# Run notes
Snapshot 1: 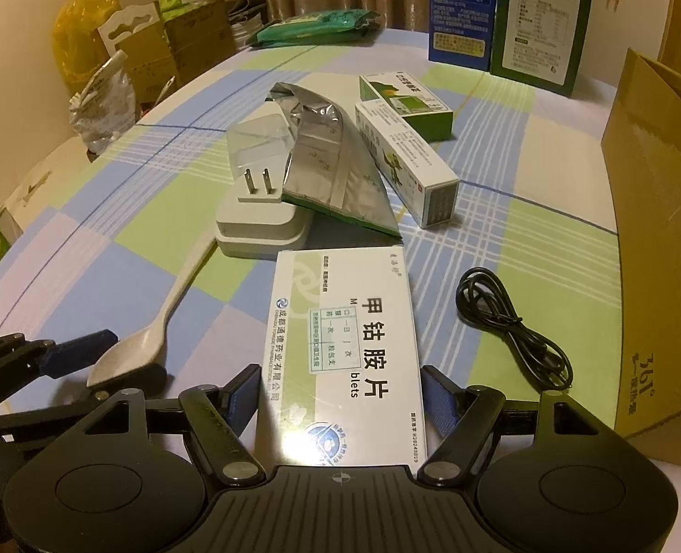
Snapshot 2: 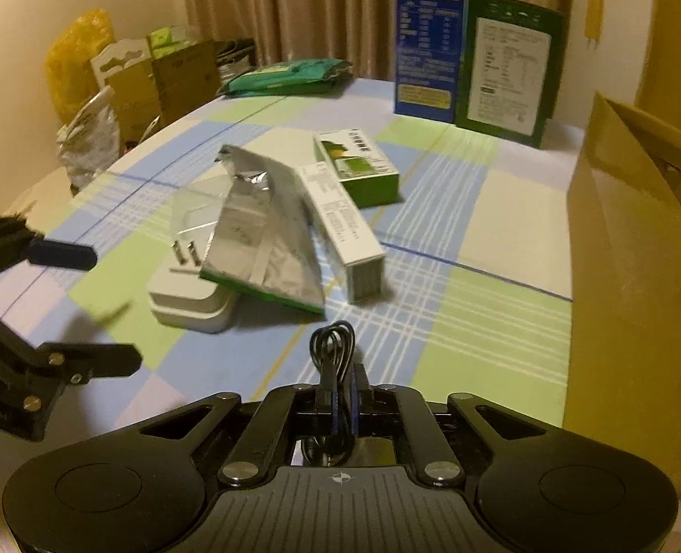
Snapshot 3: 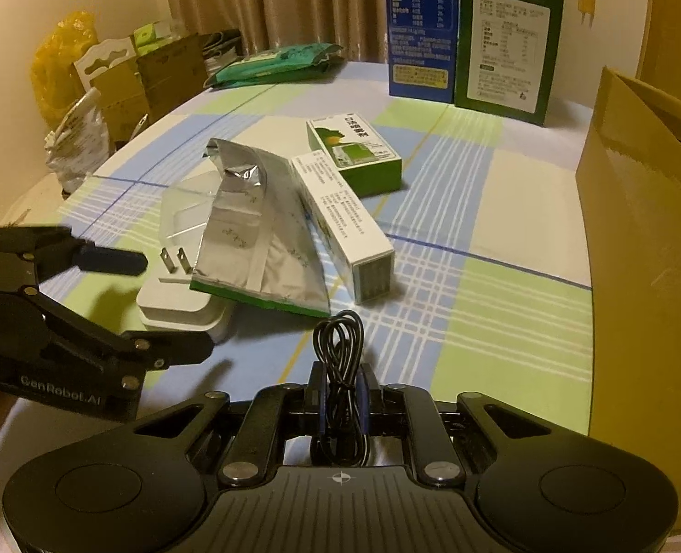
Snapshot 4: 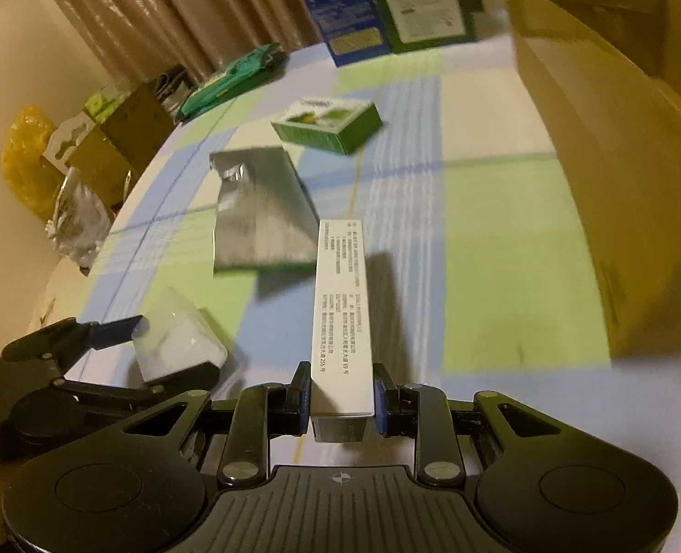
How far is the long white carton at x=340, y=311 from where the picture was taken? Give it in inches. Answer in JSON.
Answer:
{"result_in": 5.5}
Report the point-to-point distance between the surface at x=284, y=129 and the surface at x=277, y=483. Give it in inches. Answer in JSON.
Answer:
{"result_in": 14.2}
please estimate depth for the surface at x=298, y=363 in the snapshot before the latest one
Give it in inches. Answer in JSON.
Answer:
{"result_in": 7.3}
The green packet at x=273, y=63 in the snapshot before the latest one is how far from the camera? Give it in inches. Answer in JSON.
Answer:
{"result_in": 19.2}
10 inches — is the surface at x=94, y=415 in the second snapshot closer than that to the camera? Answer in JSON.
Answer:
{"result": true}
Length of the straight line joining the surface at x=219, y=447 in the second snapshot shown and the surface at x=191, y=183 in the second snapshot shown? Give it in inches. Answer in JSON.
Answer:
{"result_in": 13.9}
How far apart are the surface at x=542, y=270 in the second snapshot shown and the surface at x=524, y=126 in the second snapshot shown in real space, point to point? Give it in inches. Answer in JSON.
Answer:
{"result_in": 10.1}
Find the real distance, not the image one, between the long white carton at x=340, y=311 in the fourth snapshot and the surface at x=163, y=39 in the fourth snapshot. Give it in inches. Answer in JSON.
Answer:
{"result_in": 68.3}
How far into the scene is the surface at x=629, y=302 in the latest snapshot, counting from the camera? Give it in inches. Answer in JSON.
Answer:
{"result_in": 4.5}
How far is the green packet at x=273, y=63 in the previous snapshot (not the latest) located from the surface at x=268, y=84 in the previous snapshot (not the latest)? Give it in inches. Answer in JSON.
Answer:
{"result_in": 1.6}
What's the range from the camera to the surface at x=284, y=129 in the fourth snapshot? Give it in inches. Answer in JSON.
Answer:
{"result_in": 13.8}
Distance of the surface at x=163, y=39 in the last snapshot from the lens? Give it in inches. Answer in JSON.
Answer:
{"result_in": 46.0}
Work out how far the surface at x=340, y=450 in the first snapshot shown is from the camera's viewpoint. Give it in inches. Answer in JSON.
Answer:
{"result_in": 4.5}
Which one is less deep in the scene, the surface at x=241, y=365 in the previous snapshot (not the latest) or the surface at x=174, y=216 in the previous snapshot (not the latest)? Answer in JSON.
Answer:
{"result": "surface at x=241, y=365 in the previous snapshot (not the latest)"}
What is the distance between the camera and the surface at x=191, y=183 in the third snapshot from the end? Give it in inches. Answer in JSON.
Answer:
{"result_in": 14.1}
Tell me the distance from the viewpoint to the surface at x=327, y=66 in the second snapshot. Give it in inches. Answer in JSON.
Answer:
{"result_in": 20.7}
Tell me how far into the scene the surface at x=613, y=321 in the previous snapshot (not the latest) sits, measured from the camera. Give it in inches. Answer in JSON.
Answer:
{"result_in": 5.9}
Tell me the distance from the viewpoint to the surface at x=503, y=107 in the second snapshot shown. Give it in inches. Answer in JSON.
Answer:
{"result_in": 15.0}
